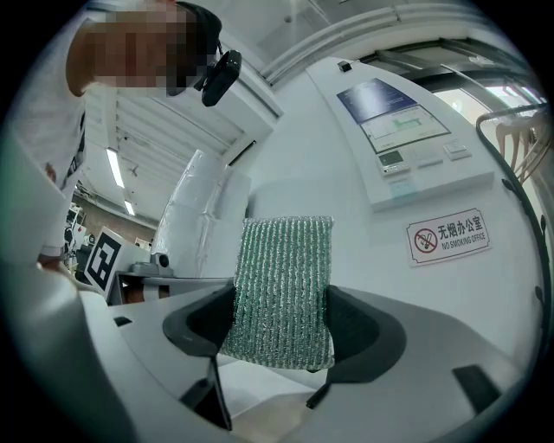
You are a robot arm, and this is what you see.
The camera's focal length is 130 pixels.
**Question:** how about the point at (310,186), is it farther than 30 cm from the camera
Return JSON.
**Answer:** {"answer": true}

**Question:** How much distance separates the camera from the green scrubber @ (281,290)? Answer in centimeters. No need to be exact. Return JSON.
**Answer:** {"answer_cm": 8}

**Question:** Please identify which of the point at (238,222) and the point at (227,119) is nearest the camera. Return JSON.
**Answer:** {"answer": "point at (238,222)"}

